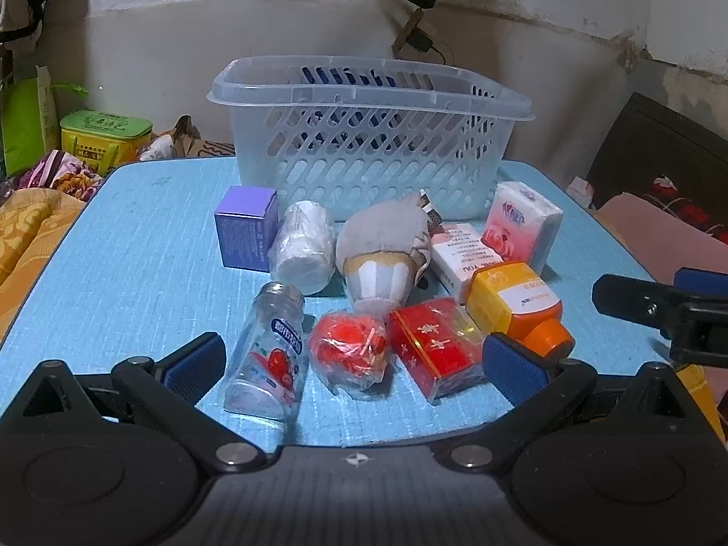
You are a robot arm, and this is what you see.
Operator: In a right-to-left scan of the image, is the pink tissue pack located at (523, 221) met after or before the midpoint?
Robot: before
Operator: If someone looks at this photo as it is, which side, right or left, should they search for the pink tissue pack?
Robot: right
